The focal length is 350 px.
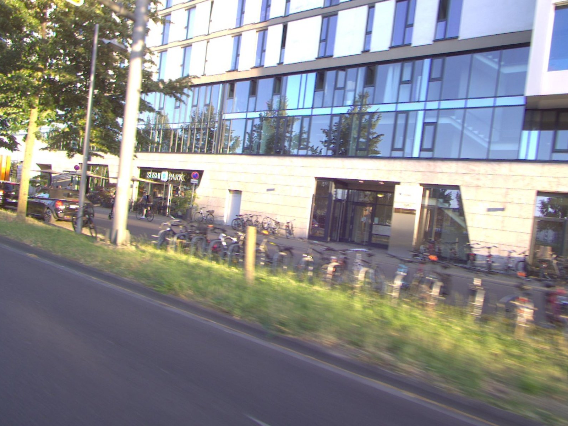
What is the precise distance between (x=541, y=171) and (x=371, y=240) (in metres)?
9.32

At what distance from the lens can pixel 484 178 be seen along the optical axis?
51.9 feet

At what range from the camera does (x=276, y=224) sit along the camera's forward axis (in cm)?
2136

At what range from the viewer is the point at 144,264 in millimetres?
7704

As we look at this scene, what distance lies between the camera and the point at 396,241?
56.3ft

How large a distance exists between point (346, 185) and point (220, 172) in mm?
9136

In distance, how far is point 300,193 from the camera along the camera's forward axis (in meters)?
21.4

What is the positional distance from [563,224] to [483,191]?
3380 millimetres

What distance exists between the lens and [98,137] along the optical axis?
44.0 feet

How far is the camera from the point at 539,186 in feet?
48.0

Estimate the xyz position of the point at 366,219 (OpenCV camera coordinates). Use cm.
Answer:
(607, 50, 2528)

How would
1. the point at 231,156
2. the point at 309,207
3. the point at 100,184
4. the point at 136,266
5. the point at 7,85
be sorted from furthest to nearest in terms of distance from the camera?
the point at 100,184, the point at 231,156, the point at 309,207, the point at 7,85, the point at 136,266

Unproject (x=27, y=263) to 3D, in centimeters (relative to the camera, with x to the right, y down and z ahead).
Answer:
(-536, 102, 753)

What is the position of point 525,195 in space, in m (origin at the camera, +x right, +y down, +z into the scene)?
(10.54, -0.75, 14.88)

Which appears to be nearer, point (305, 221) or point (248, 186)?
point (305, 221)

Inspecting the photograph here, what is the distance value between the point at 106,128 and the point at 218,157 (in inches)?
402

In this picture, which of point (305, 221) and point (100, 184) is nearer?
point (305, 221)

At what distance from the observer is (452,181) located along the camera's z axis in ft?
54.4

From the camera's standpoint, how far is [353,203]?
22.0 meters

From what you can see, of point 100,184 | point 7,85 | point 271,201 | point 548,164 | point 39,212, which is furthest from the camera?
point 100,184

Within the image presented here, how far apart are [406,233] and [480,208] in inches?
136

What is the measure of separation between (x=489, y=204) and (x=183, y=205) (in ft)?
61.9

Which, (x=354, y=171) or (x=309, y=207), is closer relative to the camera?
(x=354, y=171)
